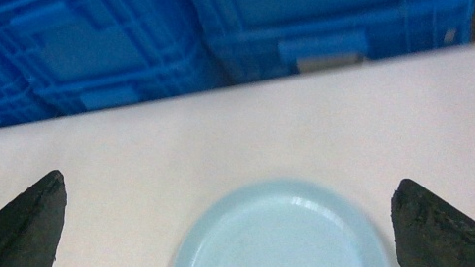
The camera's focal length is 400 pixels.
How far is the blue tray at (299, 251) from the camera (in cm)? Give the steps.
Real span ≈ 19.2 cm
Opposite edges: (178, 251), (386, 251)
Span in pixels = 386 - 178 = 208 px
Distance = focal length * real span / span in pixels = 400 * 19.2 / 208 = 36.9 cm
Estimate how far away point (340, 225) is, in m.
0.349
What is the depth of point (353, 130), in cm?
41.1
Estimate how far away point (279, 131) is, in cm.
45.3
